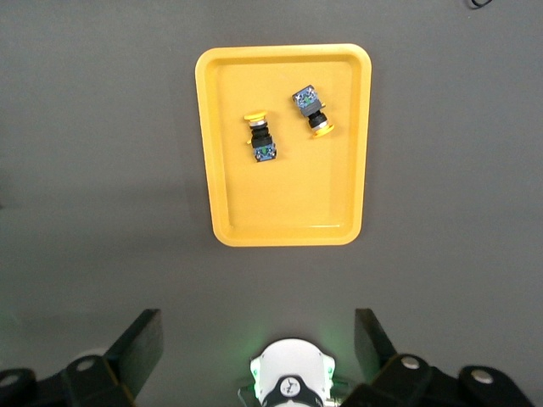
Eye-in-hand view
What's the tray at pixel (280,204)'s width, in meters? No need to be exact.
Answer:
0.27m
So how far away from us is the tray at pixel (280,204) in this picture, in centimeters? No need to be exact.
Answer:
61cm
